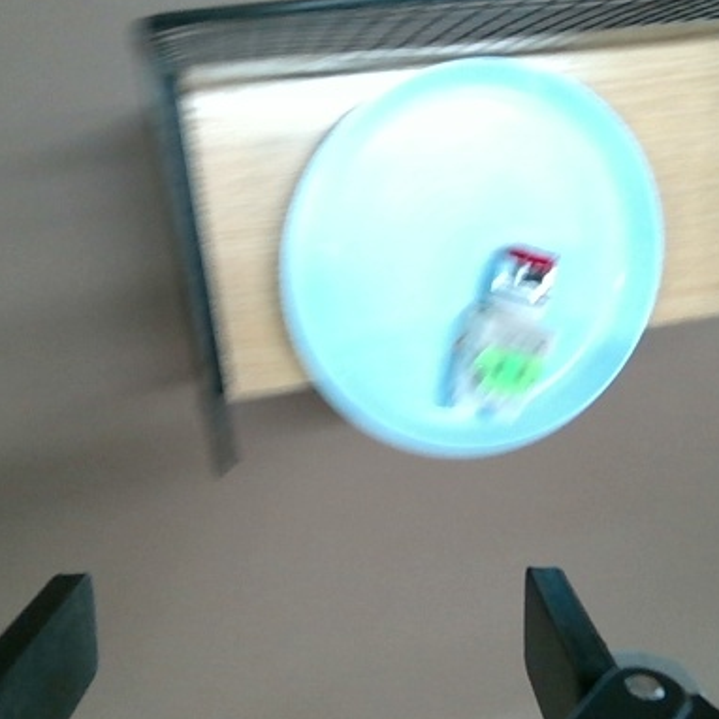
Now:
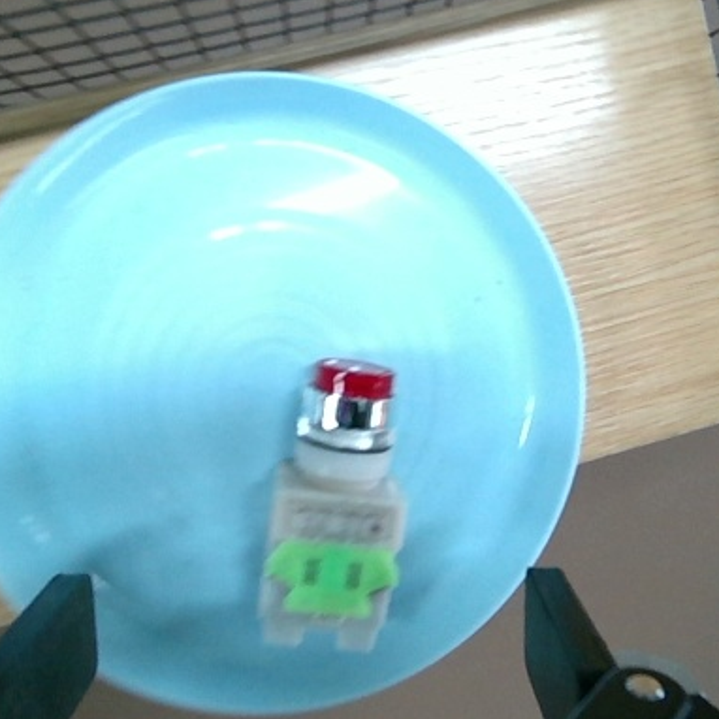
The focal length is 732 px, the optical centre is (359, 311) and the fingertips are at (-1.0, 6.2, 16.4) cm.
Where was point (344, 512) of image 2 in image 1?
[521, 336]
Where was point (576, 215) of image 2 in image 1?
[660, 174]
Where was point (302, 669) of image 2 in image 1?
[469, 429]
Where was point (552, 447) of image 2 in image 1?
[631, 314]
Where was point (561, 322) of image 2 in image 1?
[650, 238]
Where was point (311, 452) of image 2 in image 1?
[504, 300]
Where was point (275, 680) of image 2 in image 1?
[454, 433]
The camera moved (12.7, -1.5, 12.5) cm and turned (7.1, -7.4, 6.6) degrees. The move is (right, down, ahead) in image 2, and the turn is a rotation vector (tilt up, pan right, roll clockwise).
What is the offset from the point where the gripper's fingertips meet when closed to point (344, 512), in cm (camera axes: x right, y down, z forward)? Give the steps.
Same point in image 1: (521, 336)
Lens distortion: small
With the camera's turn undone = (521, 336) rotated by (-7.1, 7.4, -6.6) degrees = (633, 405)
Parallax in x = 633 - 344 = 289 px
Pixels from centre = 633 - 359 = 274 px
Depth = (focal length · move right - pixels from centre · move ahead) / parallax = (732 · 12.7 - 274 · 12.5) / 289 = (9296.4 - 3425) / 289 = 5871.4 / 289 = 20.3 cm
Right of the camera = (x - centre x) · depth / focal length = (344 - 359) · 20.3 / 732 = -0.4 cm
Down from the camera = (y - centre y) · depth / focal length = (512 - 311) · 20.3 / 732 = 5.6 cm
From the fingertips = (right, down, depth) - fingertips = (-0.4, 5.6, 20.3) - (-1.0, 6.2, 16.4) = (0.6, -0.6, 3.9) cm
If I closed now, would that point be between the fingertips? no
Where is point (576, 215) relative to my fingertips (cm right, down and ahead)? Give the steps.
Same point in image 1: (660, 174)
Lens distortion: small
With the camera's turn undone = (660, 174) rotated by (-7.1, 7.4, -6.6) degrees = (756, 220)
Parallax in x = 756 - 576 = 180 px
Pixels from centre = 756 - 359 = 397 px
Depth = (focal length · move right - pixels from centre · move ahead) / parallax = (732 · 12.7 - 397 · 12.5) / 180 = (9296.4 - 4962.5) / 180 = 4333.9 / 180 = 24.1 cm
Right of the camera = (x - centre x) · depth / focal length = (576 - 359) · 24.1 / 732 = 7.1 cm
Down from the camera = (y - centre y) · depth / focal length = (215 - 311) · 24.1 / 732 = -3.2 cm
From the fingertips = (right, down, depth) - fingertips = (7.1, -3.2, 24.1) - (-1.0, 6.2, 16.4) = (8.1, -9.4, 7.7) cm
If I closed now, would that point be between the fingertips? no
